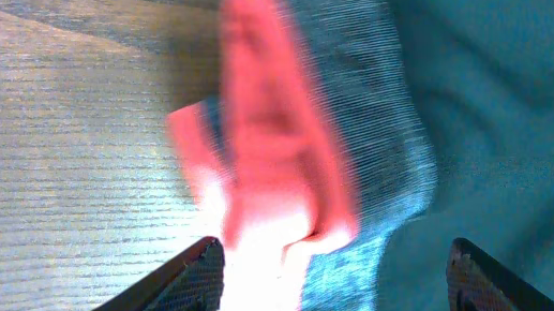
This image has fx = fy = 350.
Compared with the fingertips, the fabric @ <481, 92> sits off to the side by 7.6 cm right.
The image puts the fabric @ <481, 92> at a depth of 17.1 cm.
To line up on the fabric @ <481, 92>, the camera view shows the gripper should go up.
